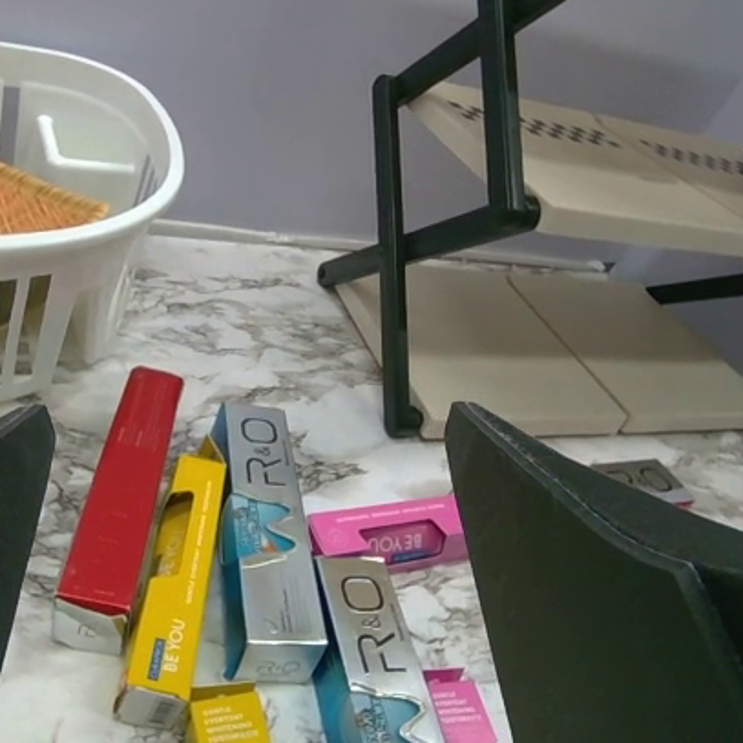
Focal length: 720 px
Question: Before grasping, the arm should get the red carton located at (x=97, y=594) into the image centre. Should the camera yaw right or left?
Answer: Left.

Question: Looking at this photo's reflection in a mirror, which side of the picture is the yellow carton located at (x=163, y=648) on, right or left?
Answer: Right.

